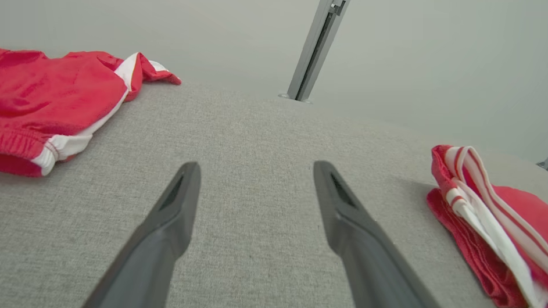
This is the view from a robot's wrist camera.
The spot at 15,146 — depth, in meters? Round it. Roughly 0.16 m.
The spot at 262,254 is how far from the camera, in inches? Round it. Roughly 8 in from the viewpoint.
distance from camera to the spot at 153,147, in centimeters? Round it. 25 cm from the camera.
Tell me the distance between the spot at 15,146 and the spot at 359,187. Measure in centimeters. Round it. Roughly 28 cm.
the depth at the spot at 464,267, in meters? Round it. Around 0.25 m.
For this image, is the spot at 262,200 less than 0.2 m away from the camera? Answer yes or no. no
